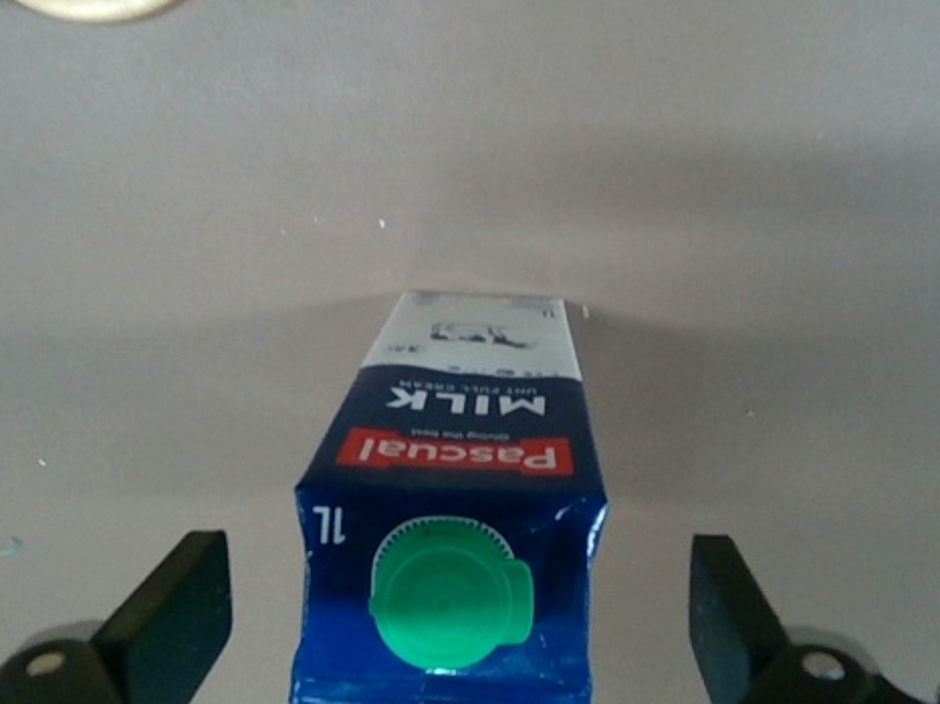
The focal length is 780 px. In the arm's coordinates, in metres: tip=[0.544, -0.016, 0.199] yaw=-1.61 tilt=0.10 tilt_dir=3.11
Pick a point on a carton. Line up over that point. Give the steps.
Carton: pixel (450, 497)
Where the gripper would land: (460, 570)
Offset right in the picture: about -0.002 m
Offset up in the picture: about 0.011 m
Picture right, in the arm's axes = (cos(yaw), sin(yaw)) = (cos(-1.61), sin(-1.61)) = (-0.039, -0.999)
Picture up, in the arm's axes = (-sin(yaw), cos(yaw)) = (0.999, -0.039)
Move = offset right * picture right + offset up * picture up = -0.002 * (-0.039, -0.999) + 0.011 * (0.999, -0.039) = (0.011, 0.002) m
Target = tip + move = (0.544, -0.016) + (0.011, 0.002) = (0.555, -0.014) m
Distance to move = sqrt(0.011^2 + 0.002^2) = 0.011 m
Lined up before moving (within 0.02 m)? 0.011 < 0.02, so yes
